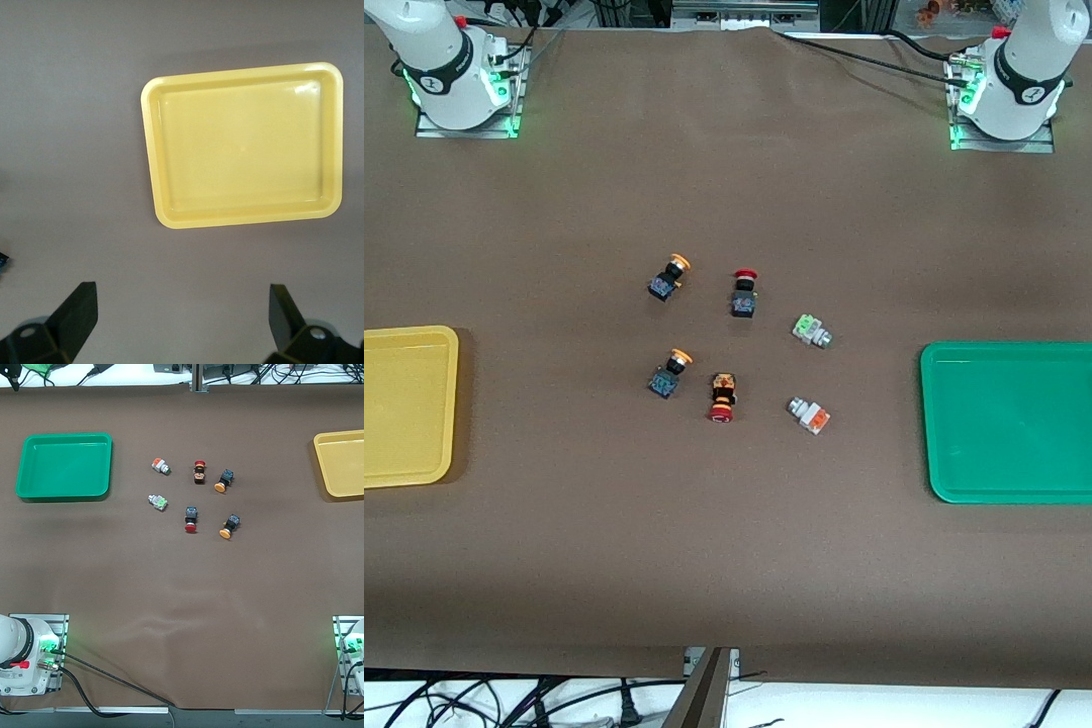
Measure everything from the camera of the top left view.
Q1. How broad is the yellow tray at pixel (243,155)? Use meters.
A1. 0.330 m

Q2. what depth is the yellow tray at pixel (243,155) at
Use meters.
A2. 0.529 m

